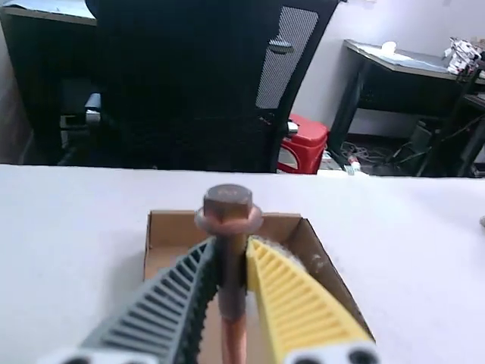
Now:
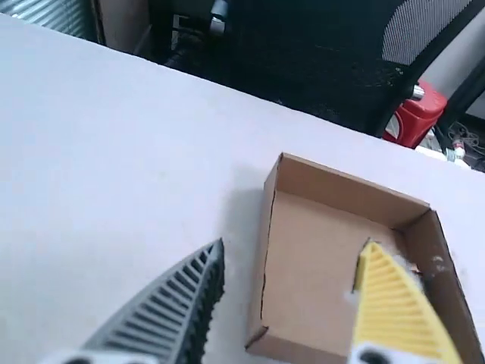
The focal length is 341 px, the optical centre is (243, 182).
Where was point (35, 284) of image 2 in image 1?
out of view
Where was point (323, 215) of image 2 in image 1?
hidden
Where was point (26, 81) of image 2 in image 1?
out of view
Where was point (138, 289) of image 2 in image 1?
out of view
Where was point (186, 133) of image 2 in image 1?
[65, 221]
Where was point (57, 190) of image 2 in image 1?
out of view
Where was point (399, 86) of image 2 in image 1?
[275, 126]
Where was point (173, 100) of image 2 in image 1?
[48, 195]
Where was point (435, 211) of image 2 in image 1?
[306, 219]
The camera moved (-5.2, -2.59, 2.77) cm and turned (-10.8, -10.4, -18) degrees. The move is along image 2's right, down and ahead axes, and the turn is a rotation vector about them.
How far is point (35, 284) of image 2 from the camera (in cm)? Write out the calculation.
Same point in image 1: out of view, so can't triangulate
Depth by eye ≈ 21.7 cm
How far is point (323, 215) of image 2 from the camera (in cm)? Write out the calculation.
Same point in image 1: hidden, so can't triangulate
Depth by eye ≈ 31.7 cm
